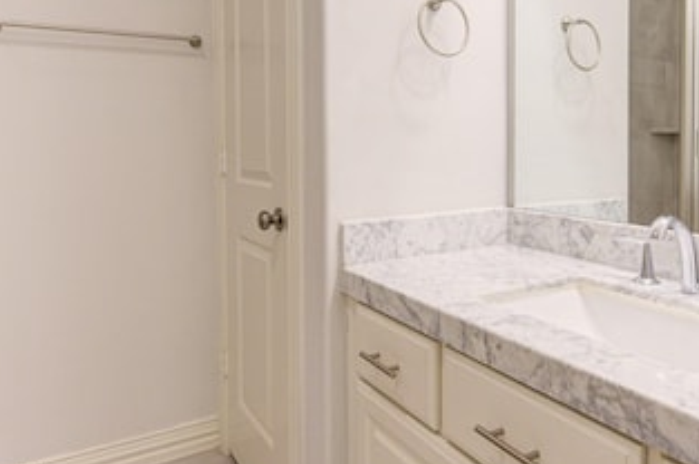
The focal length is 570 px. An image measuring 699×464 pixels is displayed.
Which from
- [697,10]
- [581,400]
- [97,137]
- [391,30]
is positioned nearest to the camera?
[581,400]

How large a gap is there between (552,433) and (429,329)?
11.3 inches

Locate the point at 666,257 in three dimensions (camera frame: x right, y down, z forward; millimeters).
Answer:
(676, 49, 1186)

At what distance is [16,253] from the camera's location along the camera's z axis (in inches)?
75.1

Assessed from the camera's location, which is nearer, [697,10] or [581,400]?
[581,400]

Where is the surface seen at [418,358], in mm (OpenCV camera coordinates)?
(132, 222, 1087)

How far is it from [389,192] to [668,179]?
63 cm

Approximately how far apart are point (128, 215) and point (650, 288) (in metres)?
1.65

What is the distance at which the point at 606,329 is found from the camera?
1.15 m

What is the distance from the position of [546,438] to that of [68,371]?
1708mm

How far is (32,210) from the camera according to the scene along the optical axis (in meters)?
1.91

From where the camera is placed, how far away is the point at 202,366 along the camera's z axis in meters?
2.24

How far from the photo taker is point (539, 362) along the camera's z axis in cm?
80

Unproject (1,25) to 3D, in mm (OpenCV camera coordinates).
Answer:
(-1058, -642, 1744)

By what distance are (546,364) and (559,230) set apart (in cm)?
71

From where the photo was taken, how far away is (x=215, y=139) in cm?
211

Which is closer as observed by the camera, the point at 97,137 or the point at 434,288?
the point at 434,288

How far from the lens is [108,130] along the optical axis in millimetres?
1962

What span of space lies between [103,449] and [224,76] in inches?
52.2

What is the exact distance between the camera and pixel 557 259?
54.5 inches

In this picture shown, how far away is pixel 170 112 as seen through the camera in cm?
204

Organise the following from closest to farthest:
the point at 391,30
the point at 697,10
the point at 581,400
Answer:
the point at 581,400, the point at 697,10, the point at 391,30

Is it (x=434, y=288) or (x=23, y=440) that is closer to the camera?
(x=434, y=288)
